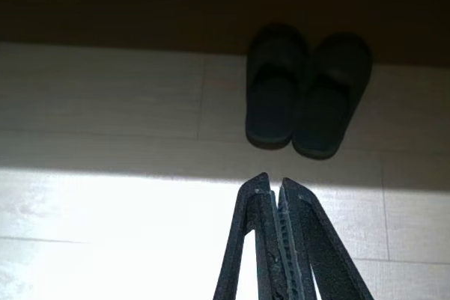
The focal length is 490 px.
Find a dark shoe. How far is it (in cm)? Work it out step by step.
Pixel: (341, 59)
Endpoints: (303, 89), (359, 102)
Apparent size = √((359 − 303)² + (102 − 89)²) = 57 px
Physical size ≈ 9.6 cm
Depth = focal length × physical size ÷ apparent size = 490 × 9.6 ÷ 57 = 82.5 cm
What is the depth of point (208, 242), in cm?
72.8
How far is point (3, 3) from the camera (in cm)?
92.3
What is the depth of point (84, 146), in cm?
79.4
